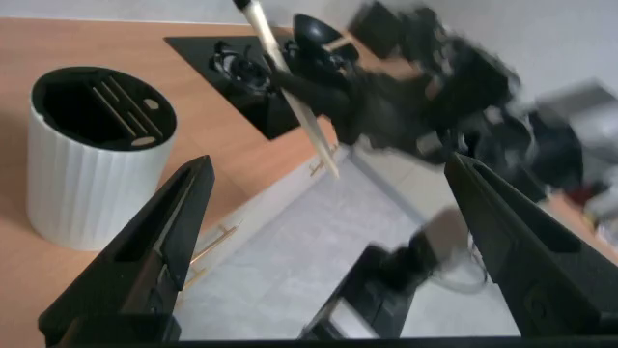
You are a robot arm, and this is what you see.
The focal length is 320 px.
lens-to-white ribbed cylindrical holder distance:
0.304 m
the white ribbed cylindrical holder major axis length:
0.232 m
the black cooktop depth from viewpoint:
0.943 m
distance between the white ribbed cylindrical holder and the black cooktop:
0.709 m
